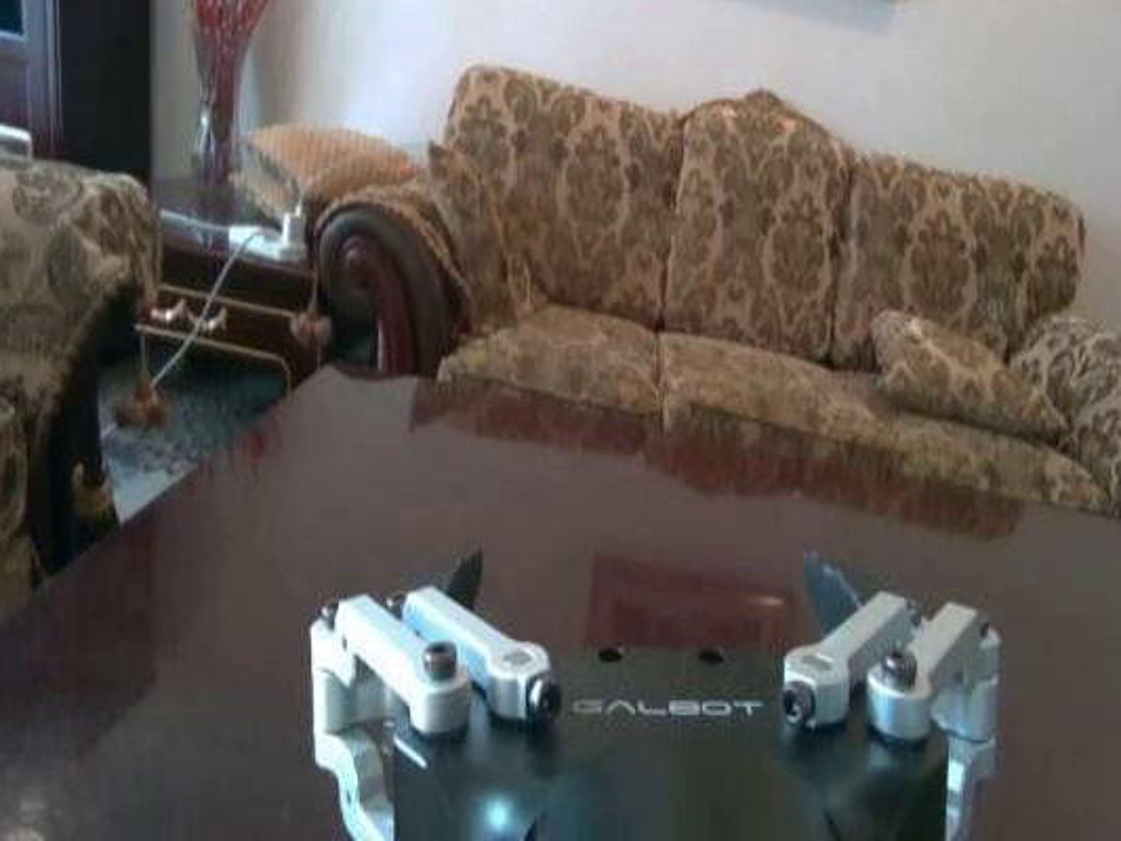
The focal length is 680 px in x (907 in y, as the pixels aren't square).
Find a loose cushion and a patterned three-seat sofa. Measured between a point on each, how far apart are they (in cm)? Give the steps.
Loose cushion: at (960, 373), depth ≈ 178.1 cm
Patterned three-seat sofa: at (749, 272), depth ≈ 215.4 cm
Difference in the image plane ≈ 52.8 cm
Depth difference = 215.4 - 178.1 = 37.3 cm
Total distance = sqrt(difference in the image plane^2 + depth difference^2) = sqrt(52.8^2 + 37.3^2) = 64.6 cm
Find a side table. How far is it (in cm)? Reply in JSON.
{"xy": [266, 278], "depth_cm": 170.2}
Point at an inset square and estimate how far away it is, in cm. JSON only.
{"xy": [676, 602], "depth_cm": 75.4}
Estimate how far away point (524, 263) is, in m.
2.150
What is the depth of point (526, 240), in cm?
214.6
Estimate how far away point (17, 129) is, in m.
2.113
